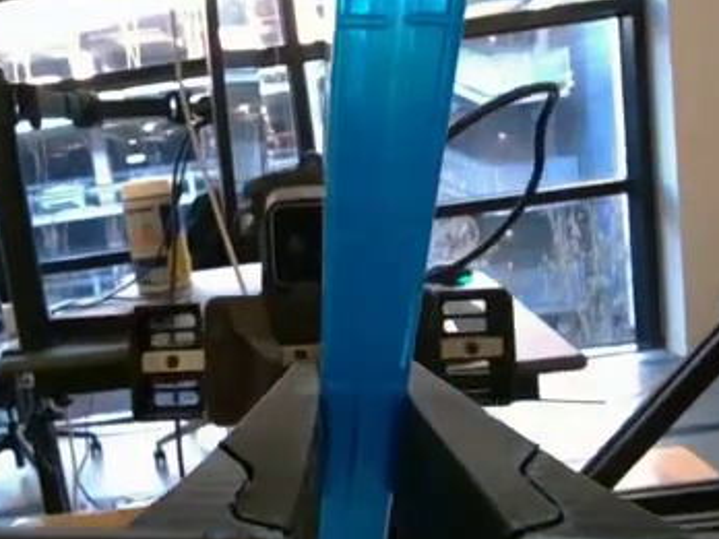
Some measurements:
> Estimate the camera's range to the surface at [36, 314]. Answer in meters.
around 0.915 meters
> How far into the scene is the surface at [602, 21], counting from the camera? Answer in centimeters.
around 323.0 centimeters
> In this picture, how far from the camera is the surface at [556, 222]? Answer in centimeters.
around 333.6 centimeters
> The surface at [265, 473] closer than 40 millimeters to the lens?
no
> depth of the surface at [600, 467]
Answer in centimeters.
around 56.4 centimeters
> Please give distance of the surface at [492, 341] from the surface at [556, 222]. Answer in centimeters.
around 313.7 centimeters
